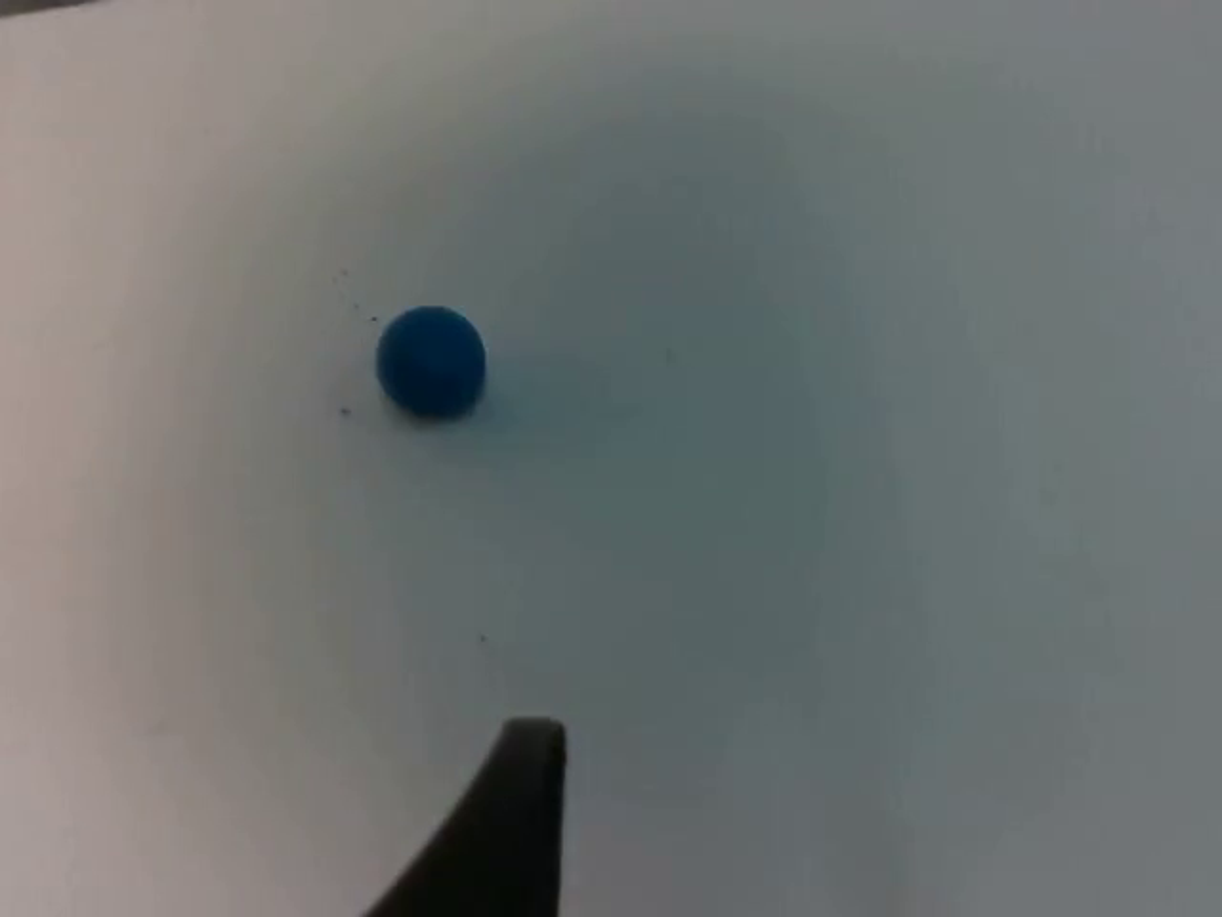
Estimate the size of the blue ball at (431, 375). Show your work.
True size: about 4.0 cm
Opposite edges: (431, 306), (431, 417)
Apparent size = 417 - 306 = 111 px
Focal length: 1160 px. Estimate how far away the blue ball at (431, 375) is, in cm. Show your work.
Distance from the camera = focal length * true size / apparent size = 1160 * 4.0 / 111 = 41.8 cm
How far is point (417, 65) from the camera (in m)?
0.538
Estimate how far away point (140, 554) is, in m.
0.414
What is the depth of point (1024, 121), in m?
0.504
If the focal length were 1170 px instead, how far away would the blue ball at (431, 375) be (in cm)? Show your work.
Distance from the camera = focal length * true size / apparent size = 1170 * 4.0 / 111 = 42.2 cm
